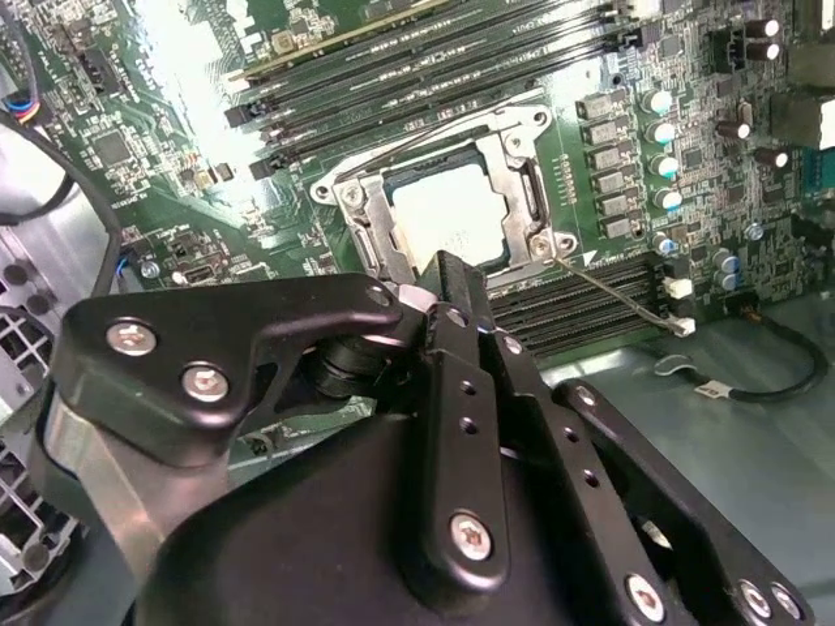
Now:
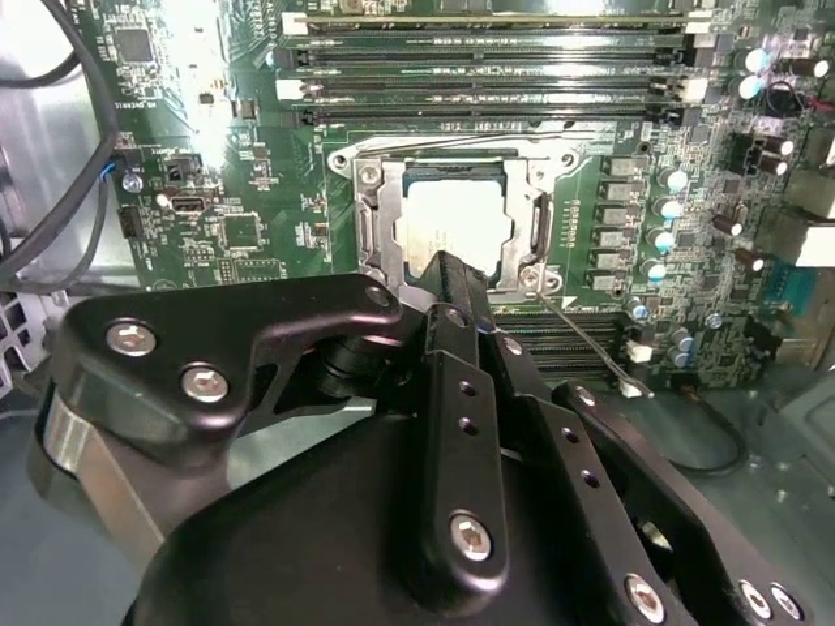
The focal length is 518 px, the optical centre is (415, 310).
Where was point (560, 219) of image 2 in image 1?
[553, 179]
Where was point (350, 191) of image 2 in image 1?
[340, 216]
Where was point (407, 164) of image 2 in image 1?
[384, 175]
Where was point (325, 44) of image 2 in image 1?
[273, 89]
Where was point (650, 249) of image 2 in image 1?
[658, 179]
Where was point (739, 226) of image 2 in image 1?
[745, 126]
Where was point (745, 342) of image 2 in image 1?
[798, 243]
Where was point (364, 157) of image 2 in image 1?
[342, 180]
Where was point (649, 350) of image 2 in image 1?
[688, 282]
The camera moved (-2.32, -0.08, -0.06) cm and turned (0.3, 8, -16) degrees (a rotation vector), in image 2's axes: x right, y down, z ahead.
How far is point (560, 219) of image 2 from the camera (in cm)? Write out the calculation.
Same point in image 1: (553, 179)
Lens distortion: small
With the camera's turn undone = (553, 179) rotated by (-0.3, -8, 16) degrees = (508, 218)
Shift in x = 508 - 560 = -52 px
Pixels from centre = 508 - 415 = 93 px
Depth = (focal length * move right - pixels from centre * move ahead) / shift = (518 * (-2.32) - 93 * (-0.06)) / (-52) = (-1201.76 - (-5.58)) / (-52) = -1196.18 / (-52) = 23.0 cm
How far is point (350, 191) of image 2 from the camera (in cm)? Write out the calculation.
Same point in image 1: (340, 216)
Lens distortion: small
With the camera's turn undone = (340, 216) rotated by (-0.3, -8, 16) degrees = (295, 189)
Shift in x = 295 - 350 = -55 px
Pixels from centre = 295 - 415 = -120 px
Depth = (focal length * move right - pixels from centre * move ahead) / shift = (518 * (-2.32) - (-120) * (-0.06)) / (-55) = (-1201.76 - 7.2) / (-55) = -1208.96 / (-55) = 22.0 cm
